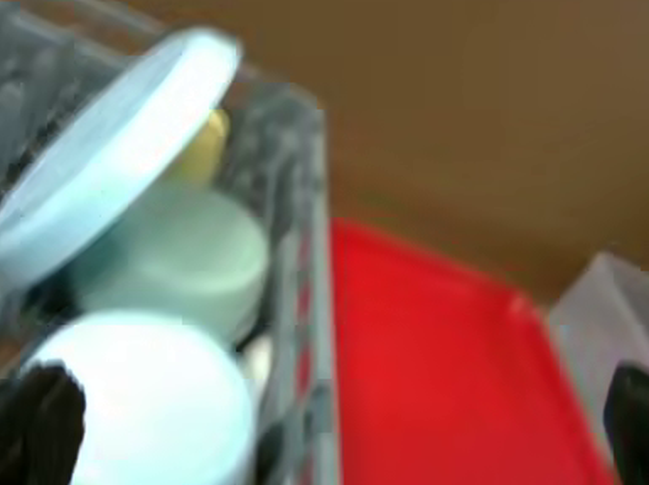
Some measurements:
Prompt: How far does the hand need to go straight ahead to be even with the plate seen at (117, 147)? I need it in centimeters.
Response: 15.2 cm

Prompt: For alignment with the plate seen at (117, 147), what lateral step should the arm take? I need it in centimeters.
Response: Left by 9.9 cm

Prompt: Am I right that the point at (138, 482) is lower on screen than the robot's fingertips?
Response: Yes

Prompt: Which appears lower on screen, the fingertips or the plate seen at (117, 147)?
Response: The fingertips

